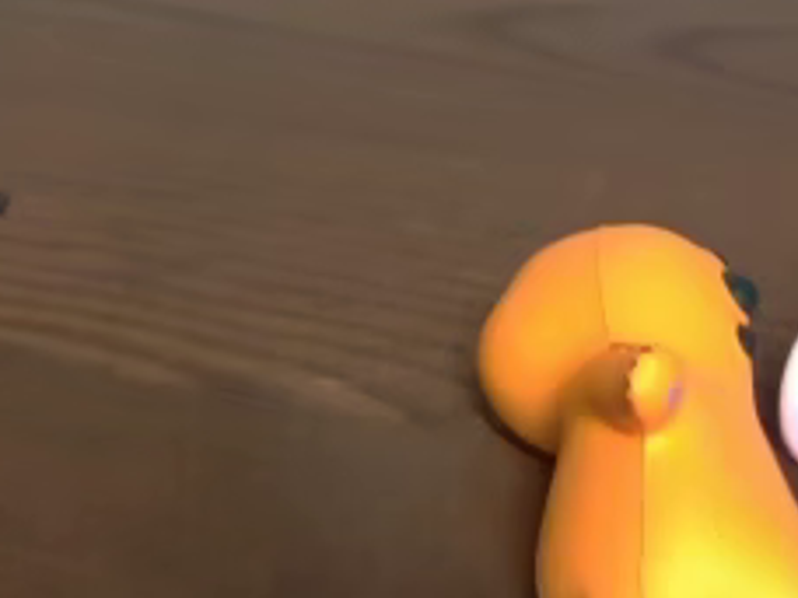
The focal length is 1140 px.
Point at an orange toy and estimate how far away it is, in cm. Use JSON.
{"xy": [701, 596], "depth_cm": 22.3}
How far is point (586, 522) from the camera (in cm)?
24.4
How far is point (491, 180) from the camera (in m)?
0.421
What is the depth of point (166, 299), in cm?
36.6
